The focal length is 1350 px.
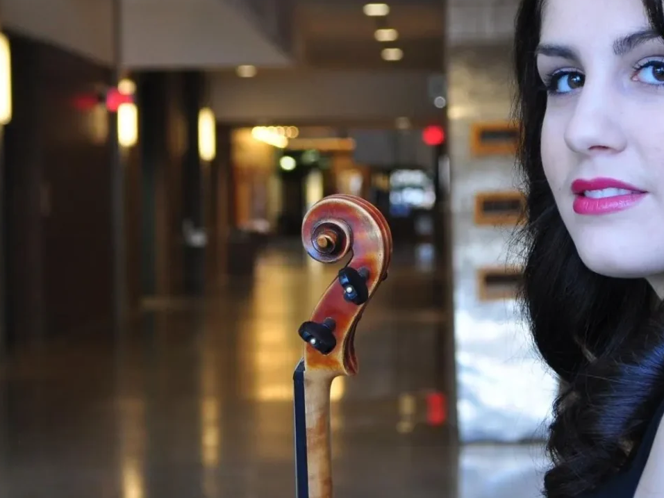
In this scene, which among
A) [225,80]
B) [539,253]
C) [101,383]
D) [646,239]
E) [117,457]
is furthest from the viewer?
[225,80]

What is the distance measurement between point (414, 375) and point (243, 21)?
4.09 meters

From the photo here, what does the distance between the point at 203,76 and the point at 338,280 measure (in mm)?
18121

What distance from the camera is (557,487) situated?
1.13 meters

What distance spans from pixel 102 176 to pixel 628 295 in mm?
12226

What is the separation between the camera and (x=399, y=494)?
5.39m

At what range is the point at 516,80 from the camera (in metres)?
1.25

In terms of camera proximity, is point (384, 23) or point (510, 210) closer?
point (510, 210)

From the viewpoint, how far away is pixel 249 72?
62.4 ft

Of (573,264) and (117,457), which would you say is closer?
(573,264)

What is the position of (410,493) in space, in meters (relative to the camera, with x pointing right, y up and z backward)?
(0.31, -0.98, -5.40)

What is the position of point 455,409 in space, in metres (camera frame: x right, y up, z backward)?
(0.62, -0.81, -6.77)

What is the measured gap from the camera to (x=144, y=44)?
13.4 m

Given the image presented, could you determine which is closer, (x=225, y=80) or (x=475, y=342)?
(x=475, y=342)

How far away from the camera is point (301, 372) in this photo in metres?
1.05

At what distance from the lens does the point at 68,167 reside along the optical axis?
12.1 m

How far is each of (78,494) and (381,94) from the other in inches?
597

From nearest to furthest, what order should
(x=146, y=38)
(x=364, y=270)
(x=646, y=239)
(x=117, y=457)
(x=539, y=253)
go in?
1. (x=646, y=239)
2. (x=364, y=270)
3. (x=539, y=253)
4. (x=117, y=457)
5. (x=146, y=38)

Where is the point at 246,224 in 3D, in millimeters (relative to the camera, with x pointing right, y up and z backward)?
(-1752, 494, -27715)

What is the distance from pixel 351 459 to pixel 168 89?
1167cm

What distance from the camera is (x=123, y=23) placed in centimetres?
1325

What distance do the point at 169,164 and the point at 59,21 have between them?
285 inches

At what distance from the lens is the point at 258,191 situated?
3609 cm
